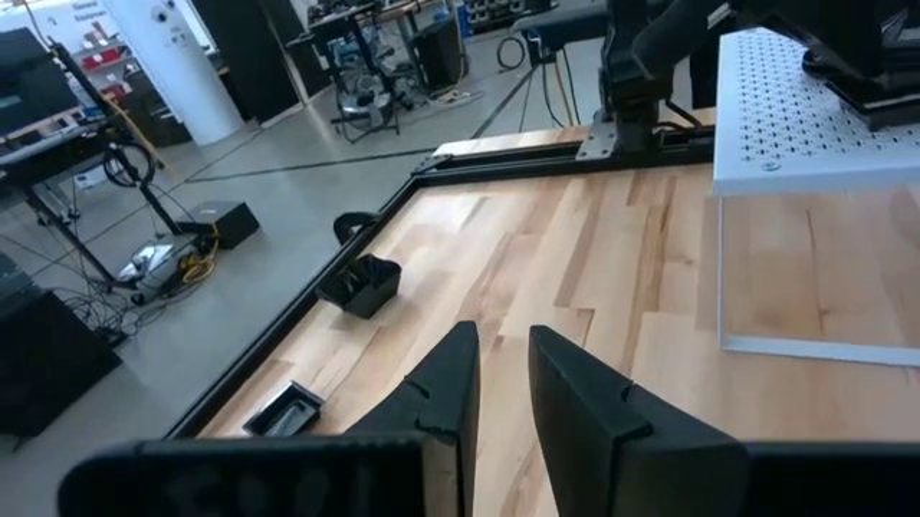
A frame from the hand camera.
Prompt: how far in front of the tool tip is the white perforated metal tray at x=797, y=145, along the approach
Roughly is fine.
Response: 20 cm

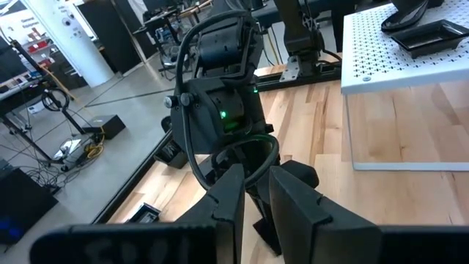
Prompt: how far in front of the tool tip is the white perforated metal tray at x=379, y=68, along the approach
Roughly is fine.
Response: 22 cm

